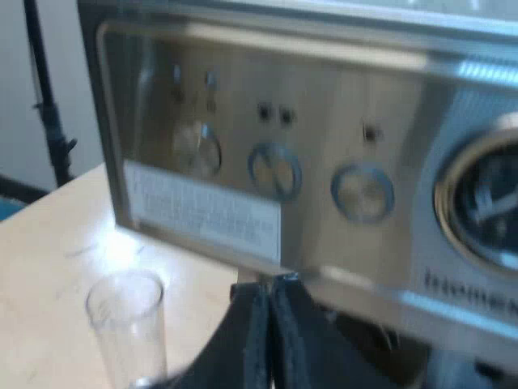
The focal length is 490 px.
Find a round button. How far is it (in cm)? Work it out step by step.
Position in the image: (362, 190)
Opposite edges: (332, 193), (392, 193)
Span in pixels = 392 - 332 = 60 px
Real span ≈ 1.9 cm
Distance from the camera = focal length × real span / span in pixels = 490 × 1.9 / 60 = 15.5 cm
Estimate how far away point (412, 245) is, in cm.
15.4
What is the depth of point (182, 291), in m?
0.516
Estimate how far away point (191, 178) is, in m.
0.183
